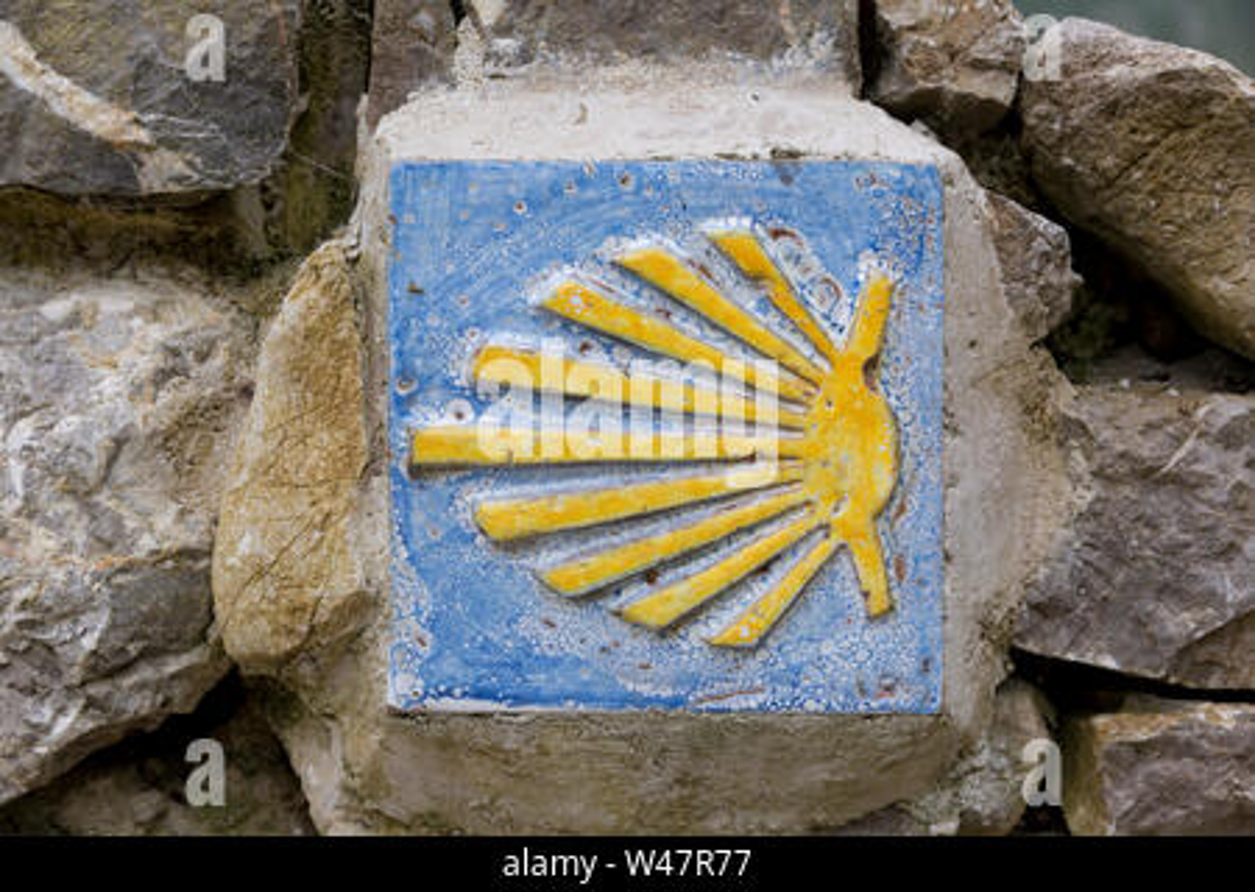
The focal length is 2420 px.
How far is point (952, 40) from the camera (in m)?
0.703
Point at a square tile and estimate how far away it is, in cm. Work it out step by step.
Position in the image: (673, 480)
Endpoints: (394, 235), (941, 636)
Span in pixels = √((941 − 394)² + (636 − 235)²) = 678 px
True span ≈ 18.4 cm
Distance = focal length × true span ÷ span in pixels = 2420 × 18.4 ÷ 678 = 65.7 cm
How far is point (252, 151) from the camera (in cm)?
68.4
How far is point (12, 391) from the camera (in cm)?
68.2
